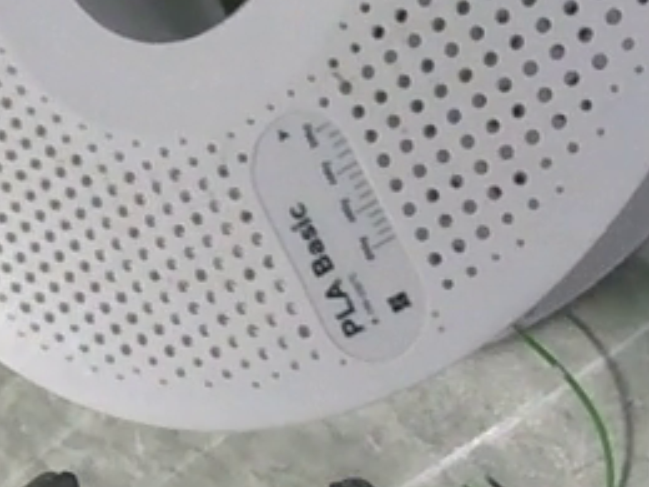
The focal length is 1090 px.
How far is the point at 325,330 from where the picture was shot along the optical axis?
0.191 metres

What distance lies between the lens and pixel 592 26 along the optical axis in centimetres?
16.9

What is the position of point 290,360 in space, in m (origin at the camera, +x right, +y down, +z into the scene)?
(-0.006, 0.021, 0.195)

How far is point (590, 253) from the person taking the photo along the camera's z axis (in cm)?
17.6

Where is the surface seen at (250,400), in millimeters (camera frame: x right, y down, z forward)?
(-14, 29, 199)

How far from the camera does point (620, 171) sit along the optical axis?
168mm

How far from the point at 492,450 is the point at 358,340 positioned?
0.084 m

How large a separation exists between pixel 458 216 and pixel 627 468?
89 millimetres

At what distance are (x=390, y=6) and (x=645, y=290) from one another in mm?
91

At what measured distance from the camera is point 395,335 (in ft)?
0.609

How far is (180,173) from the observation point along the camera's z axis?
0.662 feet

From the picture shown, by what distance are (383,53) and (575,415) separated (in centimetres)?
10.3

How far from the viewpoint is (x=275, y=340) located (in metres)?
0.195

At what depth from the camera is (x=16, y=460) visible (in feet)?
1.262

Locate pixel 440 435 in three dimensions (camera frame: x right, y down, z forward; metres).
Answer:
(0.028, 0.048, 0.267)

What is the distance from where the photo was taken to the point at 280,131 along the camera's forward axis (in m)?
0.192
